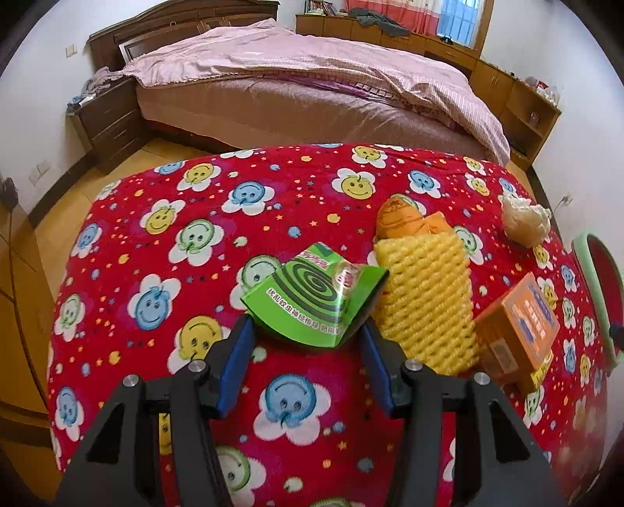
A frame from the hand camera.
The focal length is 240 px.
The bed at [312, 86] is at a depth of 64.9 centimeters.
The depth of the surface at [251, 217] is 16.6 centimeters.
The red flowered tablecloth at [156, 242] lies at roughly 15.0 centimeters from the camera.
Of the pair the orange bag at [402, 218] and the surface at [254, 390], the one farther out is the orange bag at [402, 218].
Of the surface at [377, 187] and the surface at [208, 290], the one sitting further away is the surface at [377, 187].
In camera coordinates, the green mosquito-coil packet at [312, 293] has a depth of 11.4 centimeters.
